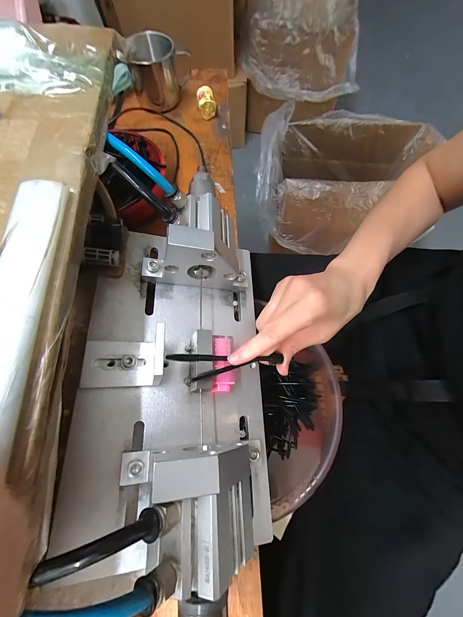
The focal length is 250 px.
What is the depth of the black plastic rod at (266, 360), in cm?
21.1
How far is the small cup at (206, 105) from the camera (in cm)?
38.8
